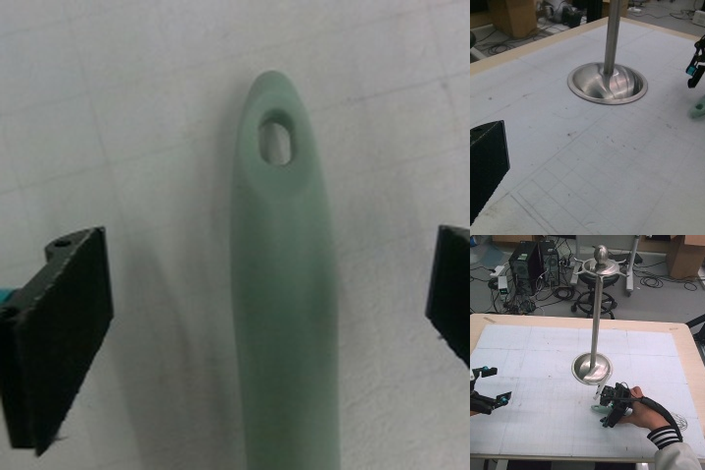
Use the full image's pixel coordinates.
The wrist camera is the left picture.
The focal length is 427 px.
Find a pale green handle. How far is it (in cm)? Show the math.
Pixel: (281, 224)
Opposite edges: (233, 272), (334, 269)
Apparent span = √((334 − 233)² + (272 − 269)²) = 101 px
True span ≈ 2.6 cm
Distance from the camera = focal length × true span / apparent span = 427 × 2.6 / 101 = 11.0 cm
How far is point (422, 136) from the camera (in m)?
0.11
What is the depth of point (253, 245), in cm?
10.2
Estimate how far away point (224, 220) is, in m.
0.11
